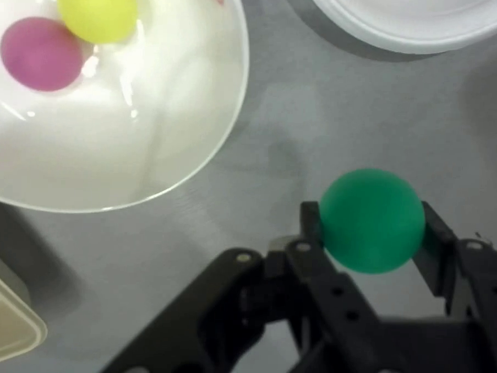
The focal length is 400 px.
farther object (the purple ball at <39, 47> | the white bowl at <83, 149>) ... white bowl
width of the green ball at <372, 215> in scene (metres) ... 0.037
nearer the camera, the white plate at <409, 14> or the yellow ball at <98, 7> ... yellow ball
